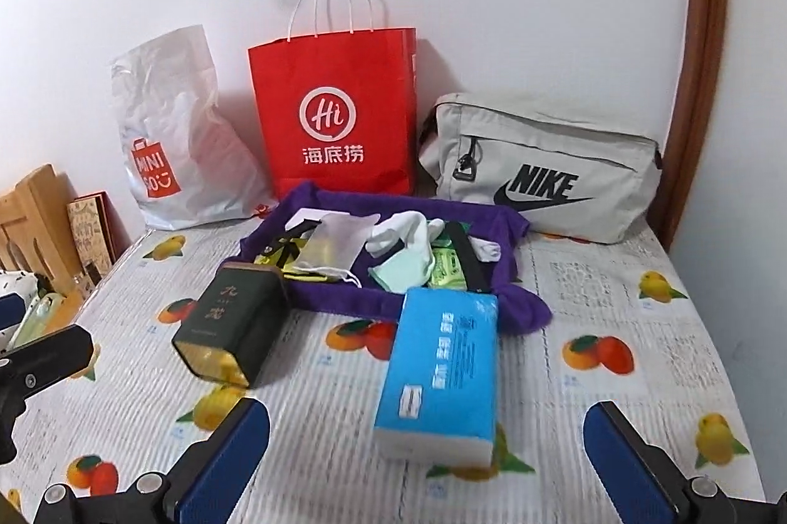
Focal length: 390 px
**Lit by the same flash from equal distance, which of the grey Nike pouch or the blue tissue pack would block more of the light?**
the grey Nike pouch

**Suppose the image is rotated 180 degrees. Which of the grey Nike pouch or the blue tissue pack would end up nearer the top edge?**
the blue tissue pack

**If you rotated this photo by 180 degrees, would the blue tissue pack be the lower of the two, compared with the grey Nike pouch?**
no

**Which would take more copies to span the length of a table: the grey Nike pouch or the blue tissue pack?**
the blue tissue pack

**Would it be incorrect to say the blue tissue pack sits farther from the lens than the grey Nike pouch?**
yes

